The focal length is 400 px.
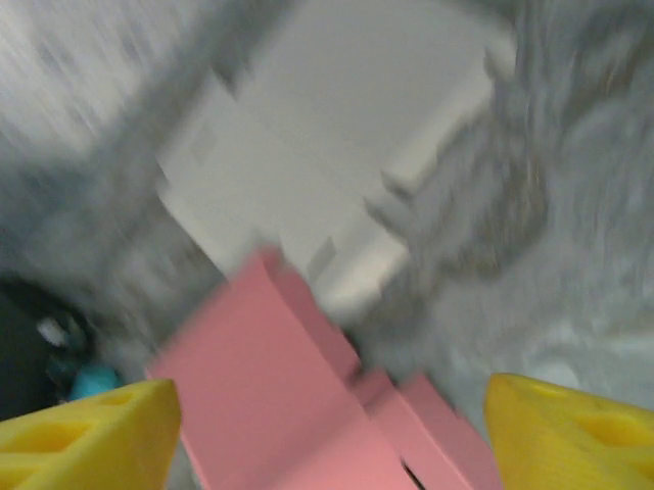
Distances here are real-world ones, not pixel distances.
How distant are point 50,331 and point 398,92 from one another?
0.457 meters

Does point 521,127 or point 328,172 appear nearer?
point 521,127

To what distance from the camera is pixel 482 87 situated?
13.02 inches

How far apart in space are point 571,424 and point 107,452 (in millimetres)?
79

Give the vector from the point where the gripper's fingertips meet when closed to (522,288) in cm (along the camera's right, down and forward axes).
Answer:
(15.0, -0.2, 21.5)

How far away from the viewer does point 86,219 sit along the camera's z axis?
53.8cm

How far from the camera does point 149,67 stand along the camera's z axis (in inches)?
20.12

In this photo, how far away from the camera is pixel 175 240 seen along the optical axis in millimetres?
466

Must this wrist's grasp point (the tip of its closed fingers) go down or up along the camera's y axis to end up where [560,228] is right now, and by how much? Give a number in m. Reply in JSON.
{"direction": "up", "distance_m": 0.049}

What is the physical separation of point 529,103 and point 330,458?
338 mm

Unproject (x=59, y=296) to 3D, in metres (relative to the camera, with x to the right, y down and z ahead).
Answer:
(-0.371, 0.071, 0.546)

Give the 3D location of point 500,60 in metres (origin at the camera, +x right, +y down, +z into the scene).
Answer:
(0.142, -0.153, 0.326)

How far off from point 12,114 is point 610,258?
2.044 feet

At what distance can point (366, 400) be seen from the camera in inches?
13.12

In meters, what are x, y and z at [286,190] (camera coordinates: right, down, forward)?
(-0.041, -0.054, 0.392)

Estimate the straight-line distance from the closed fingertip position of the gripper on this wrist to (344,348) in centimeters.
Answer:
26.4

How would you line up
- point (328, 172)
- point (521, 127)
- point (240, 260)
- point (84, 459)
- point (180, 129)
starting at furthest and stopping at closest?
point (180, 129), point (240, 260), point (328, 172), point (521, 127), point (84, 459)

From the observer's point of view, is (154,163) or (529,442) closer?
(529,442)

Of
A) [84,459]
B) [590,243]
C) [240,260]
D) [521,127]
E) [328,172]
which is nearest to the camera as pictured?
[84,459]

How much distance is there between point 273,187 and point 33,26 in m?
0.299

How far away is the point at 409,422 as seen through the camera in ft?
1.068

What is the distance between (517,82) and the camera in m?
0.323

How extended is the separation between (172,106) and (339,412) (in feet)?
1.320

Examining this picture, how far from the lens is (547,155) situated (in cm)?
30.9

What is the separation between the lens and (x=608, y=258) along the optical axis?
28.7 centimetres

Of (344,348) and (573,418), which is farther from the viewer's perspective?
(344,348)

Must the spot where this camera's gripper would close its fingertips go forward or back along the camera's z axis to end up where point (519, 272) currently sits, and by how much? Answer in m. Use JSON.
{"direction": "forward", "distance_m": 0.217}
